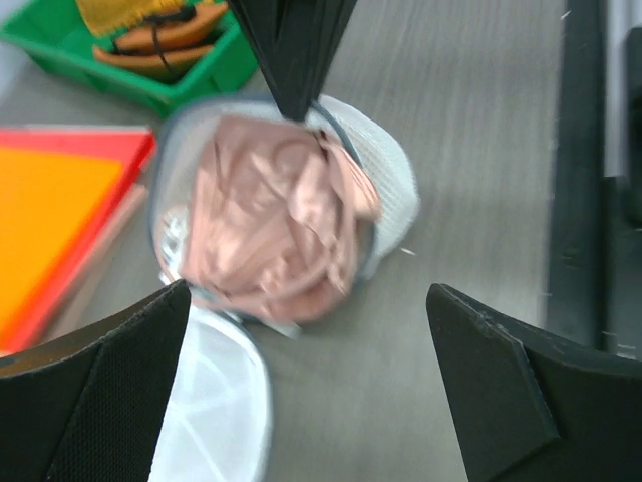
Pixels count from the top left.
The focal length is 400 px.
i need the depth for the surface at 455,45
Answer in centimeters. 39
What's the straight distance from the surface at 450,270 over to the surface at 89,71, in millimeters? 422
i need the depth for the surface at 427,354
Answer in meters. 0.27
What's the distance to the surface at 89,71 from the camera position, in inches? 17
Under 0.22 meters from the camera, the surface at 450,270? nope
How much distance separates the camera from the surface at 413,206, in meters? 0.28
